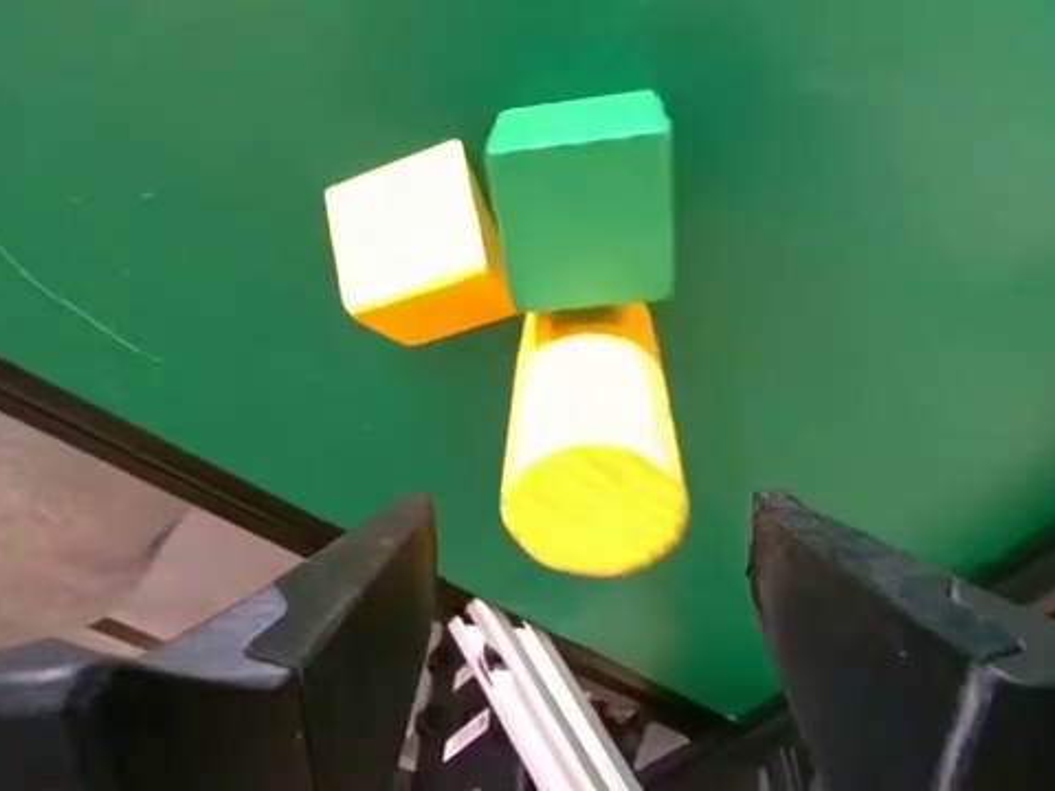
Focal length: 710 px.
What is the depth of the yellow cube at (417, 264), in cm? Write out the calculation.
Actual span ~ 3.8 cm
Edge pixels: (385, 166), (442, 337)
Span in the image = sqrt((442 - 385)**2 + (337 - 166)**2) = 180 px
Depth = focal length * actual span / span in the image = 710 * 3.8 / 180 = 15.0 cm
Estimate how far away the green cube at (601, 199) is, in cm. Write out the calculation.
Actual span ~ 3.1 cm
Edge pixels: (493, 210), (672, 193)
Span in the image = sqrt((672 - 493)**2 + (210 - 193)**2) = 180 px
Depth = focal length * actual span / span in the image = 710 * 3.1 / 180 = 12.2 cm
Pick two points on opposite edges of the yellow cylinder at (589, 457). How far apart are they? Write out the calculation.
Actual span ~ 5.1 cm
Edge pixels: (577, 313), (600, 576)
Span in the image = sqrt((600 - 577)**2 + (576 - 313)**2) = 264 px
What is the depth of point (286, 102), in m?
0.14
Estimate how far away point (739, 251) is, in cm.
15.9
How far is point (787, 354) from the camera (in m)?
0.17
